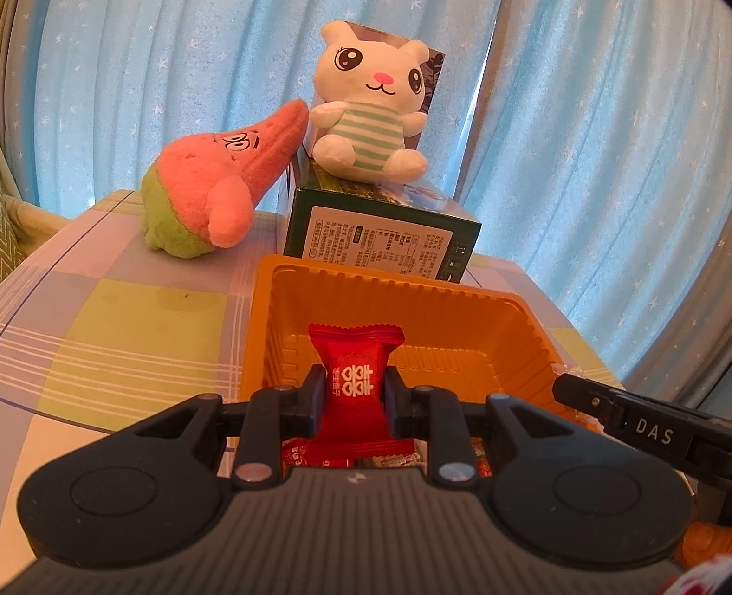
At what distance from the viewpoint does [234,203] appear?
13.02 inches

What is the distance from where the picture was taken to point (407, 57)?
302 mm

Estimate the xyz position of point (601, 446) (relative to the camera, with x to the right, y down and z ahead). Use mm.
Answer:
(54, 34, 60)

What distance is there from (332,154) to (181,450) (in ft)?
0.939

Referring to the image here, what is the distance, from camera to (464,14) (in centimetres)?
41.9

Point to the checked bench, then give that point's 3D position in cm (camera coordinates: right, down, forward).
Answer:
(109, 320), at (-23.8, 2.3, 25.8)

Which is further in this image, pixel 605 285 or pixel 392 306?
pixel 605 285

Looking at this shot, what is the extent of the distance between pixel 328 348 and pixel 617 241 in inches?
33.56

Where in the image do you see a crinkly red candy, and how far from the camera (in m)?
(356,375), 0.141 m

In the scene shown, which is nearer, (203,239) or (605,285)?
(203,239)

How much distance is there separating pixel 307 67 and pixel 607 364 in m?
1.073

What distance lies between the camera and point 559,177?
61.1cm

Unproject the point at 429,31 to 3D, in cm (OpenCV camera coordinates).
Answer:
(11.6, -46.7, 47.0)

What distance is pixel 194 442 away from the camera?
0.215 feet

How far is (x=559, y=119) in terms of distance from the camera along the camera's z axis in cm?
56.3

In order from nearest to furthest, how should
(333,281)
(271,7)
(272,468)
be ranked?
1. (272,468)
2. (333,281)
3. (271,7)

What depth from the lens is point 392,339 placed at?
157 millimetres

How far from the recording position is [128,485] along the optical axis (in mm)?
47

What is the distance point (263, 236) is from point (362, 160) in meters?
0.211
